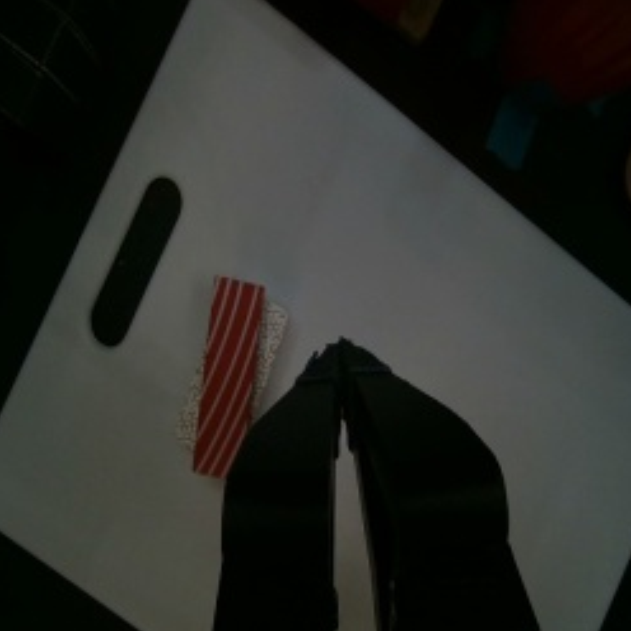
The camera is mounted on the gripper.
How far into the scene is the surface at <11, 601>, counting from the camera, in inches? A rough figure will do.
Approximately 9in.

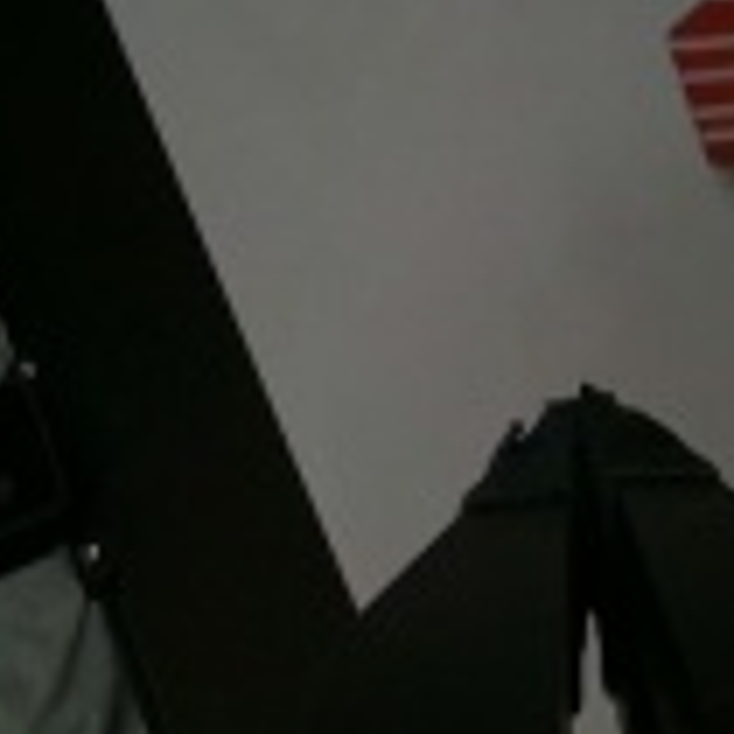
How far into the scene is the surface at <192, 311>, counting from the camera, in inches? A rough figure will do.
Approximately 14in.

